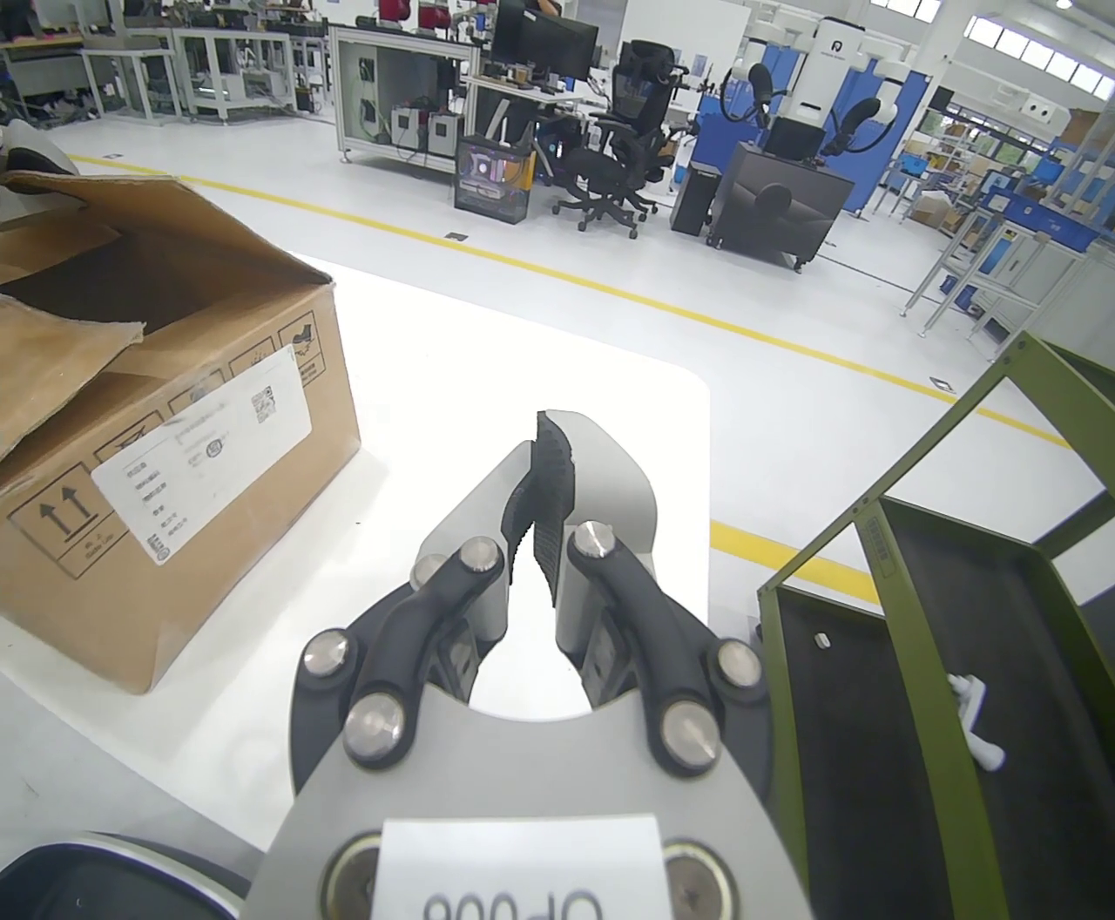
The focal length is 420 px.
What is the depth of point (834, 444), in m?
1.753
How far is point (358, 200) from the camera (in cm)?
266.6
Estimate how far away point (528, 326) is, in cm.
61.0
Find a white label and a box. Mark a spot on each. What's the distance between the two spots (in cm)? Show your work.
White label: pixel (200, 443), depth ≈ 23.1 cm
Box: pixel (174, 417), depth ≈ 21.2 cm
Gap in the image plane ≈ 1.4 cm
Depth gap = 23.1 − 21.2 = 1.9 cm
Distance = √(gap in the image plane² + depth gap²) = √(1.4² + 1.9²) = 2.4 cm
